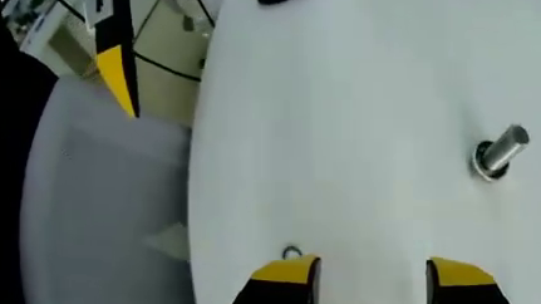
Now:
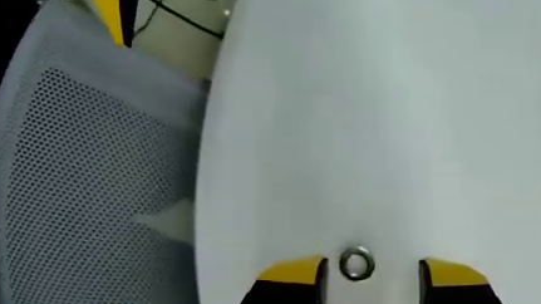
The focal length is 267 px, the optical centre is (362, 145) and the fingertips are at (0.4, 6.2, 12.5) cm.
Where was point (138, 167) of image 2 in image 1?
[138, 200]
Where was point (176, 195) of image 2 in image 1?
[170, 220]
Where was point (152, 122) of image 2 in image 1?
[148, 162]
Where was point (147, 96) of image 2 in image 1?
[144, 143]
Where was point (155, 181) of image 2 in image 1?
[152, 209]
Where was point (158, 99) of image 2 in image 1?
[152, 145]
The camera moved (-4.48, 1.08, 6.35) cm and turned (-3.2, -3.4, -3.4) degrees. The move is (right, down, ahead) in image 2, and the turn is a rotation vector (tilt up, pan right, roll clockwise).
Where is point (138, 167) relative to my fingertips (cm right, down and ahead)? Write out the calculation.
Same point in image 1: (138, 200)
Lens distortion: too large to triangulate
Depth by eye ≈ 13.4 cm
Right of the camera ≈ -15.3 cm
Down from the camera ≈ 1.5 cm
Offset = (right, down, depth) - fingertips = (-15.3, 1.5, 13.4) - (0.4, 6.2, 12.5) = (-15.7, -4.7, 0.9) cm
Would closing now pinch that exact spot? no
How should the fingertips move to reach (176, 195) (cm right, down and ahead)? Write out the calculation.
Same point in image 1: (170, 220)
Lens distortion: too large to triangulate
Depth by eye ≈ 15.4 cm
Right of the camera ≈ -13.2 cm
Down from the camera ≈ 3.5 cm
Offset = (right, down, depth) - fingertips = (-13.2, 3.5, 15.4) - (0.4, 6.2, 12.5) = (-13.6, -2.7, 2.9) cm
Would closing now pinch that exact spot? no
